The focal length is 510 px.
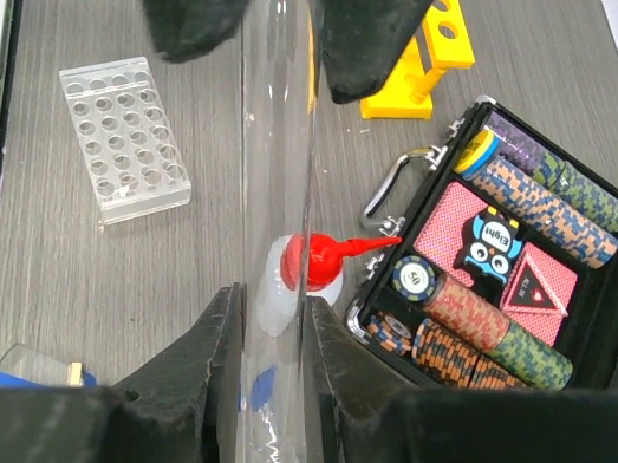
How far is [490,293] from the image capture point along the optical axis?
18.88 inches

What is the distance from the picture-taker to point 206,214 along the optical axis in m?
0.45

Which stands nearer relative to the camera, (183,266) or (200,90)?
(183,266)

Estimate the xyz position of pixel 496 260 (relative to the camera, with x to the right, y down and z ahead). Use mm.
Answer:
(170, 27, 472)

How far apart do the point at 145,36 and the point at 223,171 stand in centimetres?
16.3

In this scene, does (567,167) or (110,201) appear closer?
(110,201)

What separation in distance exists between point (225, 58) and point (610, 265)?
1.411 ft

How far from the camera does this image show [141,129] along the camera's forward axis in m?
0.43

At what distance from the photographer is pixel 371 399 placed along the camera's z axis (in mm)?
75

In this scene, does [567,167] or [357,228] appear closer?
[357,228]

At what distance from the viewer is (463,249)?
0.48m

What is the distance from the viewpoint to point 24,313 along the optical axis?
383 millimetres

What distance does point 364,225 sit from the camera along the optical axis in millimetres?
485

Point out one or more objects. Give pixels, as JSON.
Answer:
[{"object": "clear test tube", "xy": [277, 186]}]

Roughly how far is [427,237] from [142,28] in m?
0.34

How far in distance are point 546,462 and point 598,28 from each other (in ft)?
2.64

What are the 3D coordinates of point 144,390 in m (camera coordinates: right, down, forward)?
(-0.025, 0.024, 0.075)

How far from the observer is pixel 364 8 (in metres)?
0.12
